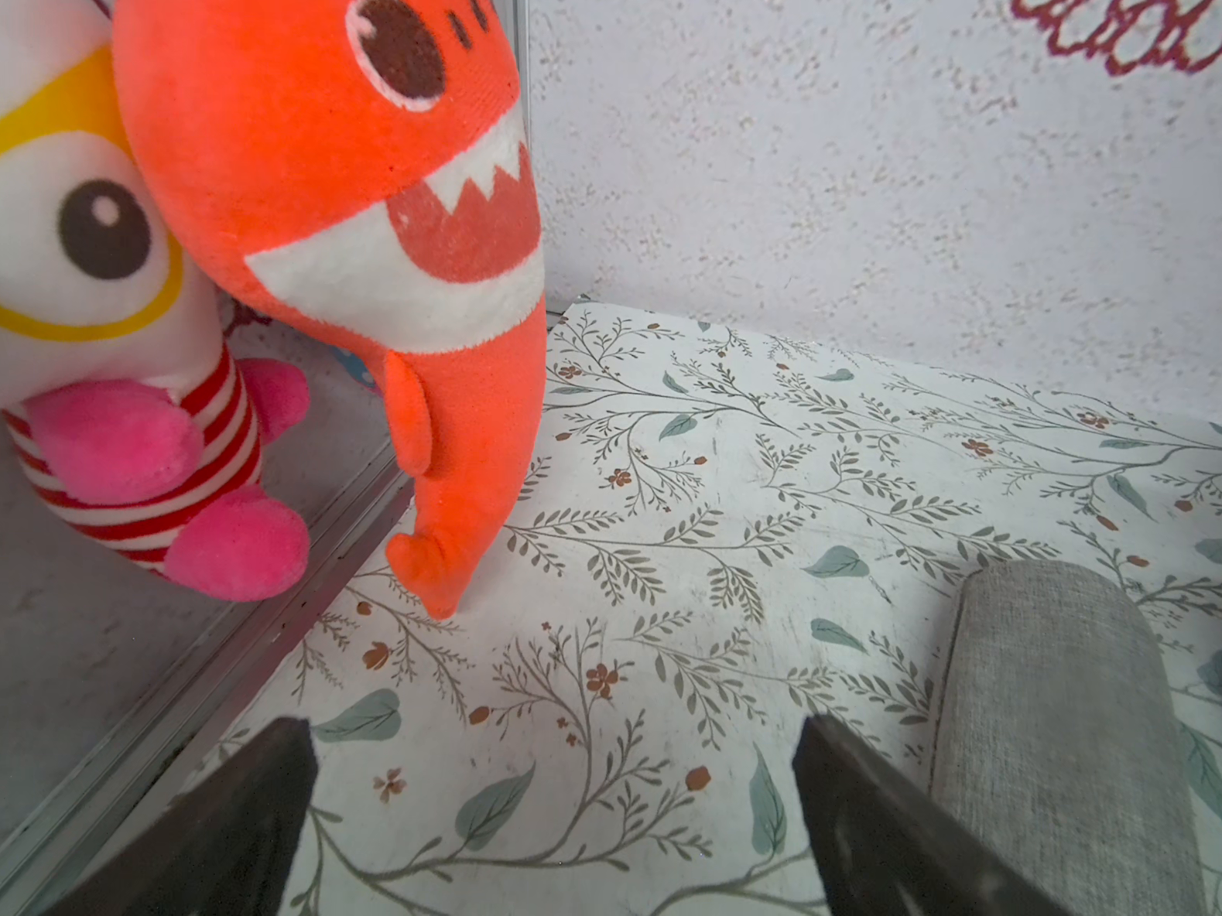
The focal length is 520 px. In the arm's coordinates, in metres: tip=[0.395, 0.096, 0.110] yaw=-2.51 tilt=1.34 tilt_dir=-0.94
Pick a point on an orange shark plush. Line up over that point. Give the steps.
Orange shark plush: pixel (341, 190)
Spot straight below the gripper: (571, 891)
Gap right in the image ≈ -0.050 m
Gap up in the image ≈ 0.085 m
Image right, in the arm's axes = (cos(yaw), sin(yaw)) = (cos(-2.51), sin(-2.51)) = (-0.807, -0.590)
Image up, in the arm's axes = (-sin(yaw), cos(yaw)) = (0.590, -0.807)
Move = gap right × image right + gap up × image up = -0.050 × (-0.807, -0.590) + 0.085 × (0.590, -0.807) = (0.090, -0.039) m
Goal = tip + move = (0.395, 0.096) + (0.090, -0.039) = (0.485, 0.057) m
Length of the move = √(0.090² + (-0.039)²) = 0.098 m
Lined up already (within 0.02 m)? 0.098 ≥ 0.02, so no
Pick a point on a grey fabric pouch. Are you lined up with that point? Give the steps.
Grey fabric pouch: pixel (1057, 712)
Spot straight below the gripper: (571, 891)
Gap right in the image ≈ 0.159 m
Gap up in the image ≈ 0.036 m
Image right, in the arm's axes = (cos(yaw), sin(yaw)) = (cos(-2.51), sin(-2.51)) = (-0.807, -0.590)
Image up, in the arm's axes = (-sin(yaw), cos(yaw)) = (0.590, -0.807)
Move = gap right × image right + gap up × image up = 0.159 × (-0.807, -0.590) + 0.036 × (0.590, -0.807) = (-0.107, -0.123) m
Goal = tip + move = (0.395, 0.096) + (-0.107, -0.123) = (0.288, -0.027) m
Length of the move = √((-0.107)² + (-0.123)²) = 0.163 m
Lined up (within 0.02 m)? 0.163 ≥ 0.02, so no
